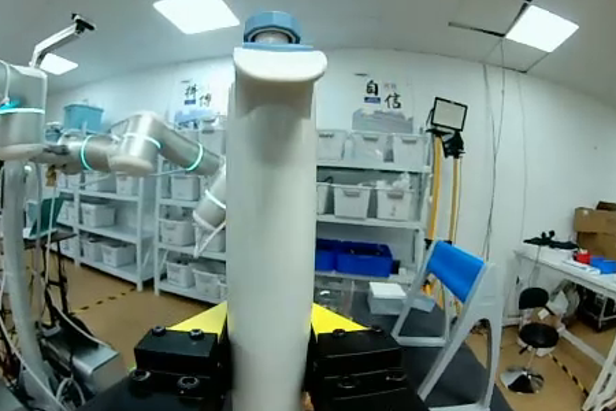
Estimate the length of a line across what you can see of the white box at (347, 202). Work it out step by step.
Actual size ≈ 25.1 cm
Edge pixels: (334, 202), (368, 202)
Apparent size = 368 - 334 = 34 px
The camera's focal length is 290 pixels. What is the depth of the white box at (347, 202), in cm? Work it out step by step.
Distance = focal length * actual size / apparent size = 290 * 25.1 / 34 = 214.1 cm
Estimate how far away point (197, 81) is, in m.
3.098
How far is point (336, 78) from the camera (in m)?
2.652
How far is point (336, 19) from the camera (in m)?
2.152
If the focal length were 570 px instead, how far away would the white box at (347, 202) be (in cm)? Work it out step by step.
Distance = focal length * actual size / apparent size = 570 * 25.1 / 34 = 420.8 cm
